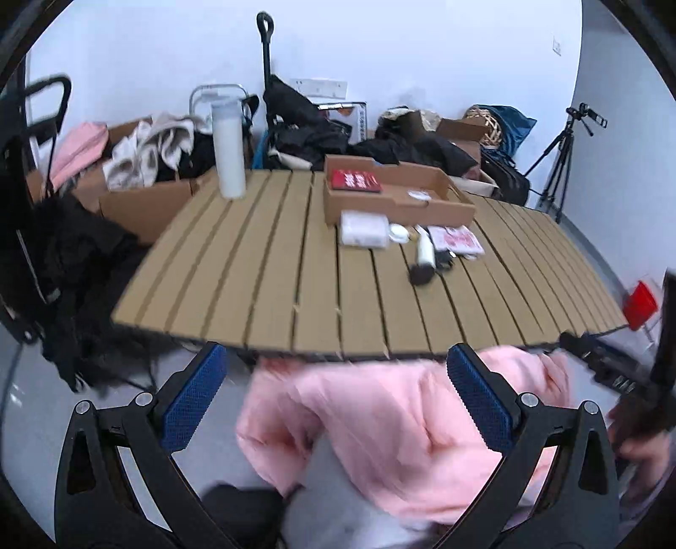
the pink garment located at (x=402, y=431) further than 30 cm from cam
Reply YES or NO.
NO

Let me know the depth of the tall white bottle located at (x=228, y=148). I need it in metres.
Around 0.448 m

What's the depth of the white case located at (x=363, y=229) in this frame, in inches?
Around 16.4 in

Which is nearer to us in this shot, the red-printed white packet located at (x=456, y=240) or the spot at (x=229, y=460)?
The red-printed white packet located at (x=456, y=240)

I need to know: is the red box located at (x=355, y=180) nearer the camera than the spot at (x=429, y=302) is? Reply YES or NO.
NO

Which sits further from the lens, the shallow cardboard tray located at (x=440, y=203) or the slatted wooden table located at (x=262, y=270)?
The shallow cardboard tray

